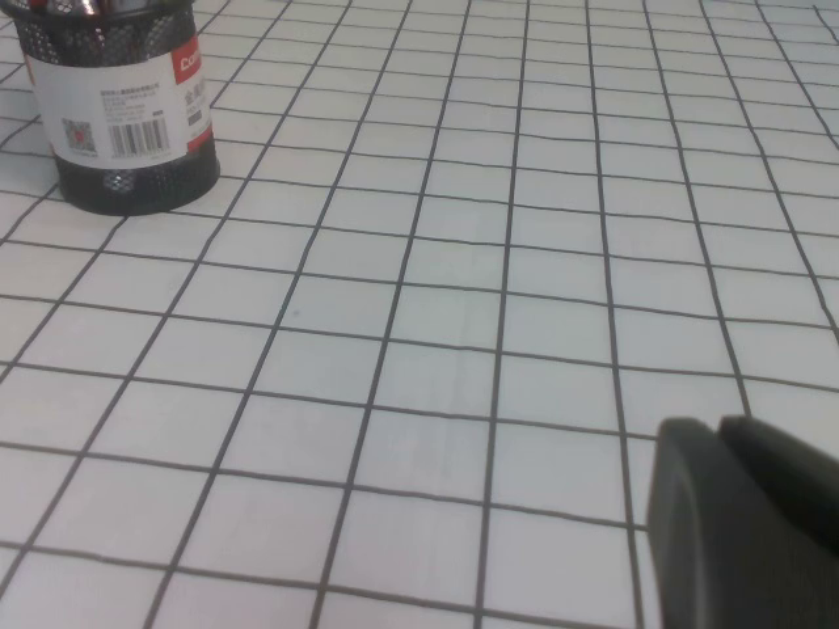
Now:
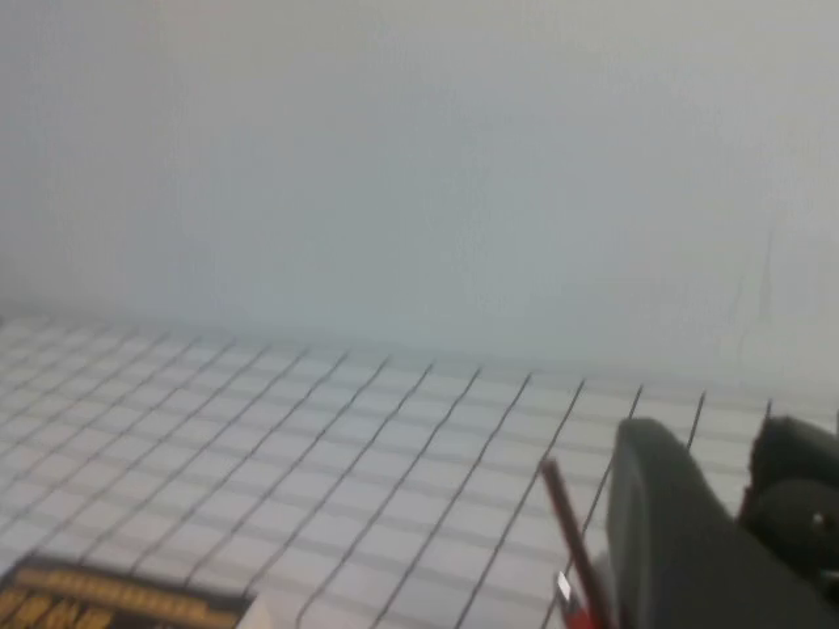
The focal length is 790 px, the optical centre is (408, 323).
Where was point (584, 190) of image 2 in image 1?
out of view
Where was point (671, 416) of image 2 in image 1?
out of view
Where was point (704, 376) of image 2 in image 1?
out of view
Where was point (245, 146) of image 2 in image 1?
out of view
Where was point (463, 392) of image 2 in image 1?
out of view
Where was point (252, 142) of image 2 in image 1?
out of view
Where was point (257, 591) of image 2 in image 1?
out of view
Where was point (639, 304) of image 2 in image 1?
out of view
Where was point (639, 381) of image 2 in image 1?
out of view
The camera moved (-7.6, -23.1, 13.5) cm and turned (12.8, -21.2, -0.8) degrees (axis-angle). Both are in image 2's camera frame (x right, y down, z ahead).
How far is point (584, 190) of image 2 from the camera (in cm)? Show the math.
In image 1: out of view, so can't triangulate
Estimated depth ≈ 61.1 cm
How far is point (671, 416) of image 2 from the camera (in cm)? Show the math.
In image 1: out of view, so can't triangulate
Estimated depth ≈ 63.6 cm
